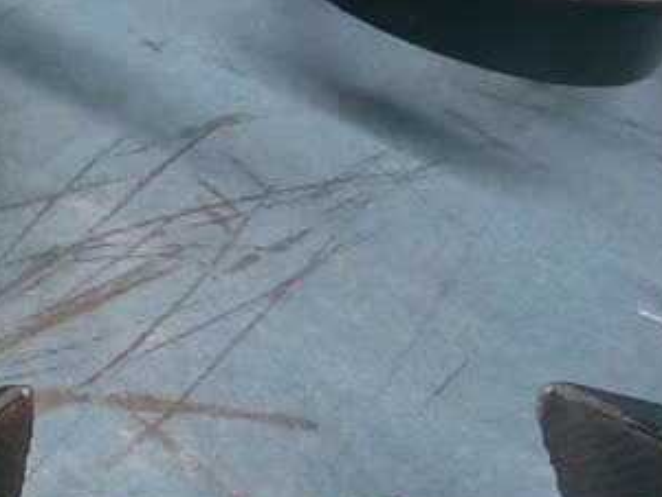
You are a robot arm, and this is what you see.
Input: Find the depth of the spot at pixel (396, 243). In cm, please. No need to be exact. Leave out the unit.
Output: 16
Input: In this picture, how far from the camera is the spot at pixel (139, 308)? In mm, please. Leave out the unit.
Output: 140
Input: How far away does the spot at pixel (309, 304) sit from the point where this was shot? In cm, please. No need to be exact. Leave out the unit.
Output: 15
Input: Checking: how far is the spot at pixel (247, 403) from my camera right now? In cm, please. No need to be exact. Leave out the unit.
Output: 13
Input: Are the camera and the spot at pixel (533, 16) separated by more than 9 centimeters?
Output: yes
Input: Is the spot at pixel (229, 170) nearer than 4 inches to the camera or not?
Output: no
